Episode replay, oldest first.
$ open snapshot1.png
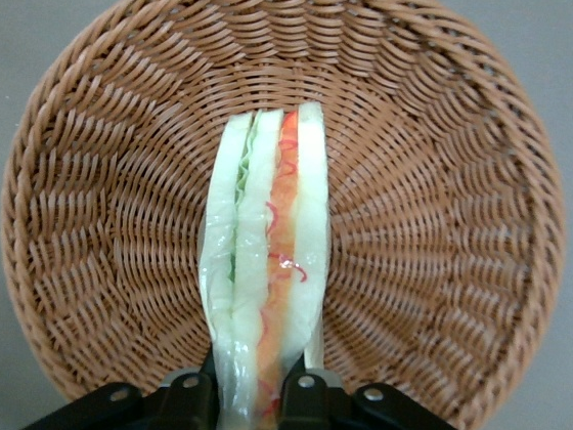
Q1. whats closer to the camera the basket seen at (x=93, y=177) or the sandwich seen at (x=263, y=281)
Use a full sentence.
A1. Of the basket seen at (x=93, y=177) and the sandwich seen at (x=263, y=281), the camera is closer to the sandwich.

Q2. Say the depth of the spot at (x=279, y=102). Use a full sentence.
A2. Seen from the camera, the spot at (x=279, y=102) lies at a depth of 234 mm.

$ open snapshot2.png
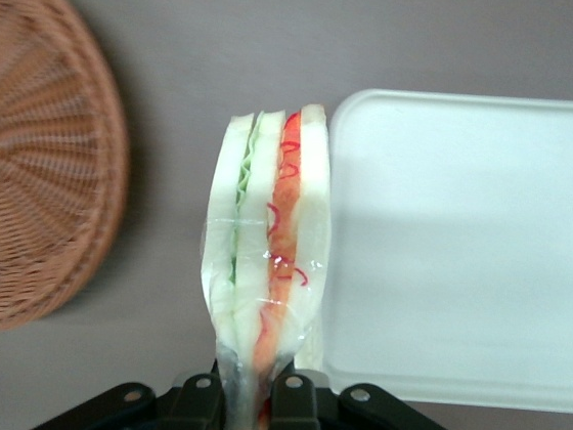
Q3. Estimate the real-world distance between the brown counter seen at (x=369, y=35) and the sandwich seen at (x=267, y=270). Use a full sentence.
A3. The straight-line distance between the brown counter seen at (x=369, y=35) and the sandwich seen at (x=267, y=270) is 238 mm.

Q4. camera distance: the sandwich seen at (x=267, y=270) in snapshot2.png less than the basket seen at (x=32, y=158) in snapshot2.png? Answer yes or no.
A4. Yes

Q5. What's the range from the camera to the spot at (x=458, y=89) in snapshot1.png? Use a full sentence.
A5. From the lens, the spot at (x=458, y=89) in snapshot1.png is about 195 mm away.

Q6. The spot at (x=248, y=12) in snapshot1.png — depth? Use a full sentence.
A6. Seen from the camera, the spot at (x=248, y=12) in snapshot1.png lies at a depth of 201 mm.

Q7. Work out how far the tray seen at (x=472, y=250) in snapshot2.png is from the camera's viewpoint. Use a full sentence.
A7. The estimated depth of the tray seen at (x=472, y=250) in snapshot2.png from the camera is 333 mm.

